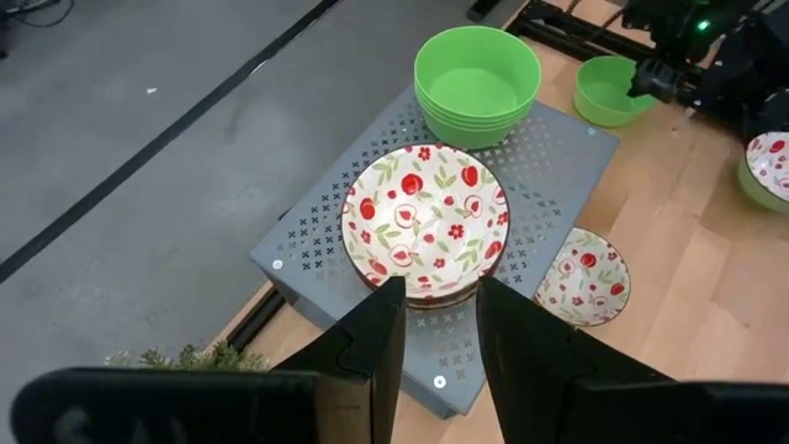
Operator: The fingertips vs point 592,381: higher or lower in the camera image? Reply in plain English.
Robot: In the camera image, the fingertips appear higher than point 592,381.
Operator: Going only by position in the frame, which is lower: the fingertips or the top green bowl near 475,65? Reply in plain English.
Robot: In the frame, the fingertips appear lower than the top green bowl near 475,65.
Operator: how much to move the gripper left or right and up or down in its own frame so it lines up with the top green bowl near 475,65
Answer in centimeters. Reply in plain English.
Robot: The sideways and vertical offset from the gripper's axis to the top green bowl near 475,65 is 7.3 centimeters right and 7.2 centimeters up.
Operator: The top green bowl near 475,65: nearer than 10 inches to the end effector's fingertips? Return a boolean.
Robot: False
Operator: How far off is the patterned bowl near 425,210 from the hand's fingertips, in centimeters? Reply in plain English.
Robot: The patterned bowl near 425,210 sits 22.5 centimeters from the gripper's fingertips.
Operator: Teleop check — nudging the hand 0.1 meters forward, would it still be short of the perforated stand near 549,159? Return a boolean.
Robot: True
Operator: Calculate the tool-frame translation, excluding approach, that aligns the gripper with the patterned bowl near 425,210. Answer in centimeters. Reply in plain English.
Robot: In the end effector's frame, pointing the fingers straight at the patterned bowl near 425,210 calls for a shift of 1.2 centimeters right and 4.5 centimeters down.
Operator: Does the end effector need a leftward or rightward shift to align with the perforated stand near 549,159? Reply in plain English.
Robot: The side of the gripper that the perforated stand near 549,159 is on is the right.
